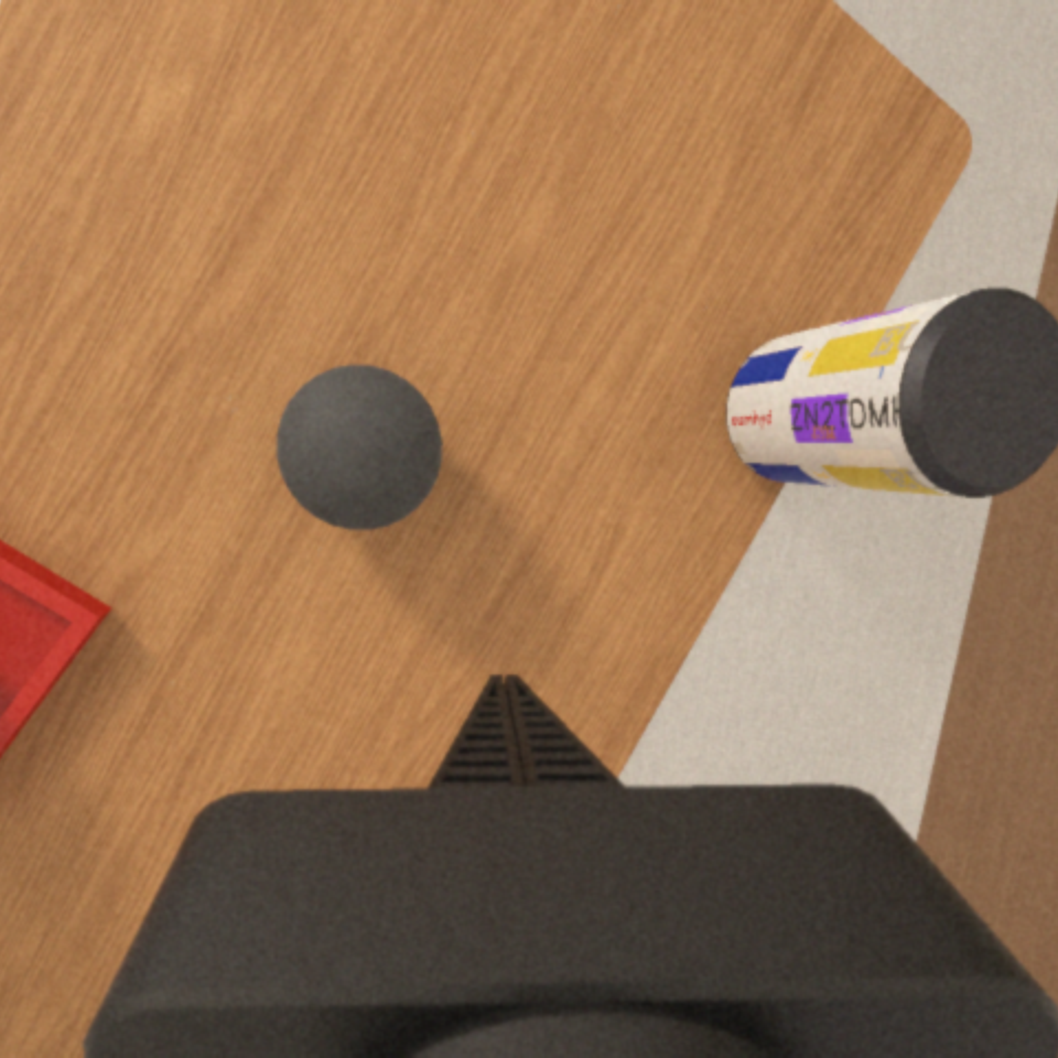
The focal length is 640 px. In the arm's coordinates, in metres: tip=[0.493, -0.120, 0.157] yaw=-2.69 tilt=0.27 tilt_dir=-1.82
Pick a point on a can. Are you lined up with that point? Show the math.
Can: at (911, 397)
Spot straight below the gripper: (414, 557)
Offset right in the image ≈ 0.159 m
Offset up in the image ≈ 0.069 m
Image right, in the arm's axes = (cos(yaw), sin(yaw)) = (cos(-2.69), sin(-2.69)) = (-0.900, -0.436)
Image up, in the arm's axes = (-sin(yaw), cos(yaw)) = (0.436, -0.900)
Move = offset right × image right + offset up × image up = 0.159 × (-0.900, -0.436) + 0.069 × (0.436, -0.900) = (-0.113, -0.131) m
New position = tip + move = (0.493, -0.120) + (-0.113, -0.131) = (0.380, -0.251) m
Length of the move = √((-0.113)² + (-0.131)²) = 0.173 m
Lined up (within 0.02 m)? 0.173 ≥ 0.02, so no
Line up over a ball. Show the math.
Ball: at (358, 448)
Spot straight below the gripper: (414, 557)
Offset right in the image ≈ -0.028 m
Offset up in the image ≈ 0.052 m
Image right, in the arm's axes = (cos(yaw), sin(yaw)) = (cos(-2.69), sin(-2.69)) = (-0.900, -0.436)
Image up, in the arm's axes = (-sin(yaw), cos(yaw)) = (0.436, -0.900)
Move = offset right × image right + offset up × image up = -0.028 × (-0.900, -0.436) + 0.052 × (0.436, -0.900) = (0.048, -0.035) m
New position = tip + move = (0.493, -0.120) + (0.048, -0.035) = (0.541, -0.155) m
Length of the move = √(0.048² + (-0.035)²) = 0.059 m
Already lined up (within 0.02 m)? 0.059 ≥ 0.02, so no
